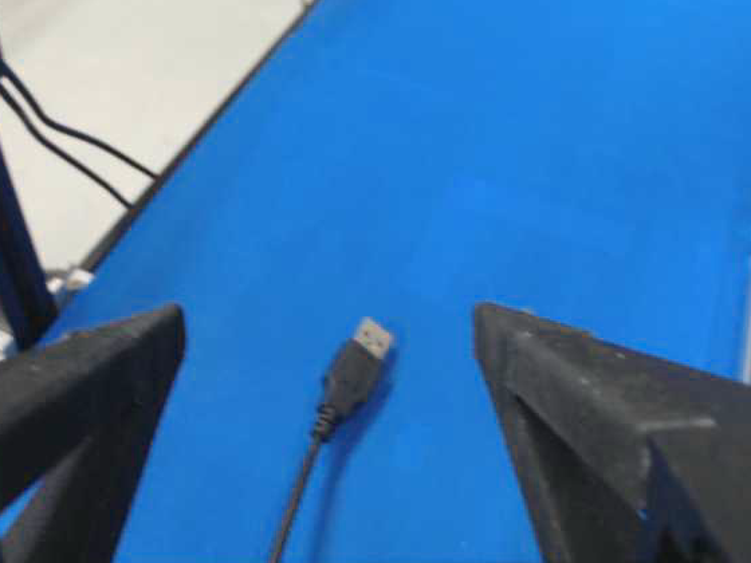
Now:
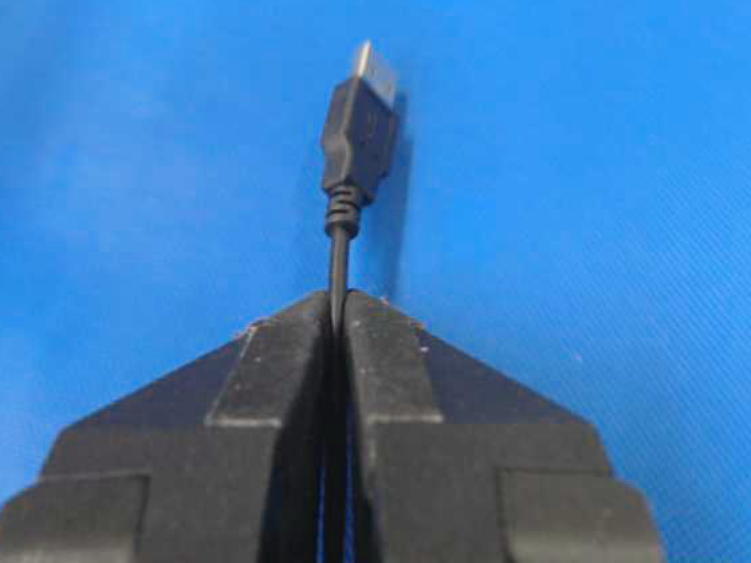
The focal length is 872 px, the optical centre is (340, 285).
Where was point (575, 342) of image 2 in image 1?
[469, 541]
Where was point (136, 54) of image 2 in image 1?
[212, 295]
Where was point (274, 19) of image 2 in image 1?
[309, 285]
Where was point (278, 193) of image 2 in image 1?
[291, 407]
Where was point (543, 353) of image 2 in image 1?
[447, 545]
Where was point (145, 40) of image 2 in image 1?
[220, 286]
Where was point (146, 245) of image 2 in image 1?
[198, 429]
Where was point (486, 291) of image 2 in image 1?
[416, 497]
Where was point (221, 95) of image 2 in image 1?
[265, 333]
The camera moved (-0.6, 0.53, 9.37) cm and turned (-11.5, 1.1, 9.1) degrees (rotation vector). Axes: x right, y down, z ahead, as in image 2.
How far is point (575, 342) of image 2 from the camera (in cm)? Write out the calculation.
Match in image 1: (469, 541)
Lens distortion: small
Without the rotation = (469, 541) rotated by (11.5, -1.1, -9.1) degrees = (472, 338)
Disparity in x = 472 − 575 = -103 px
Pixels from centre = 472 − 340 = 132 px
Depth = (focal length × move right − pixels from centre × move ahead) ÷ disparity = (872 × (-0.6) − 132 × 9.37) ÷ (-103) = (-523.2 − 1236.84) ÷ (-103) = -1760.04 ÷ (-103) = 17.1 cm
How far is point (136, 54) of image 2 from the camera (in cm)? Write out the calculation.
Match in image 1: (212, 295)
Lens distortion: small
Without the rotation = (212, 295) rotated by (11.5, -1.1, -9.1) degrees = (182, 141)
Disparity in y = 141 − 54 = 87 px
Pixels from centre = 141 − 285 = -144 px
Depth = (focal length × move down − pixels from centre × move ahead) ÷ disparity = (872 × 0.53 − (-144) × 9.37) ÷ 87 = (462.16 − (-1349.28)) ÷ 87 = 1811.44 ÷ 87 = 20.8 cm
